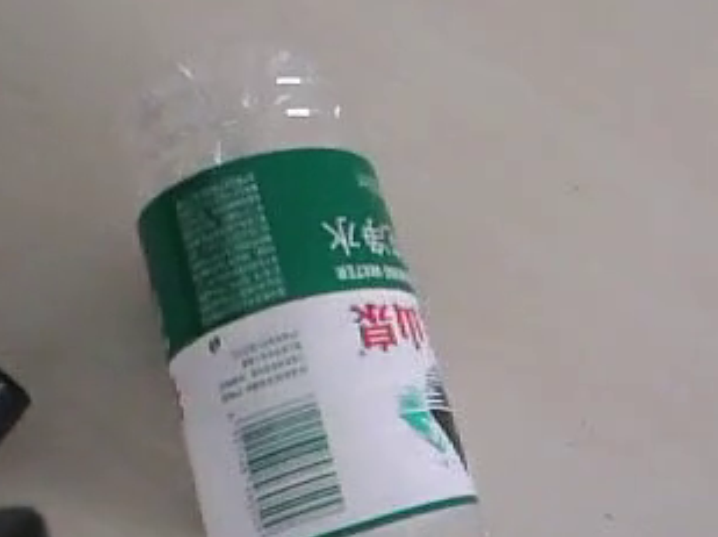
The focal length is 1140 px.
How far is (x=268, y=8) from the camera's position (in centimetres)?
35.6

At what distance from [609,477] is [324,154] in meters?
0.122

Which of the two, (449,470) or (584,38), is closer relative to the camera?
(449,470)

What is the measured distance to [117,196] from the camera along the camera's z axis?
32.8 cm

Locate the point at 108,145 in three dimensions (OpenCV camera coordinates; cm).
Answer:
(-7.0, -3.5, 33.3)

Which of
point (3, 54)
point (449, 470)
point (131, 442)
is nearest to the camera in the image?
point (449, 470)

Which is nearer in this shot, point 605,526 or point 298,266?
point 298,266

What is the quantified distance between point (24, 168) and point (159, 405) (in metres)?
0.078

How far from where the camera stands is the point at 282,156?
26.9 cm

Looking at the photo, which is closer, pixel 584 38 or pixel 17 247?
pixel 17 247

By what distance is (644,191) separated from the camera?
1.144 ft

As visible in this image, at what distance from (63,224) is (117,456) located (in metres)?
0.067

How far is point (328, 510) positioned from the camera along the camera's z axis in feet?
0.782

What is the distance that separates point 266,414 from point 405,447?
0.031 m

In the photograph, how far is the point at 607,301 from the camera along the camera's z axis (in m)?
0.333

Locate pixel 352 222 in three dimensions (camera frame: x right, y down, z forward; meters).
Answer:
(-0.002, -0.011, 0.267)

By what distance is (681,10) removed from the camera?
1.232 feet

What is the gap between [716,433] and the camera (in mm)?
322

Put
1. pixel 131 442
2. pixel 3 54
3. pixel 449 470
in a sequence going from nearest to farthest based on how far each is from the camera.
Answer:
pixel 449 470 → pixel 131 442 → pixel 3 54

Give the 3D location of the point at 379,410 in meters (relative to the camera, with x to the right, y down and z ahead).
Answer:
(0.005, 0.031, 0.248)

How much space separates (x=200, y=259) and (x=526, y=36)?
0.501 ft

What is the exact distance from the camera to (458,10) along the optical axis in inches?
14.36

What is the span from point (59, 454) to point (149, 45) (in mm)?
123
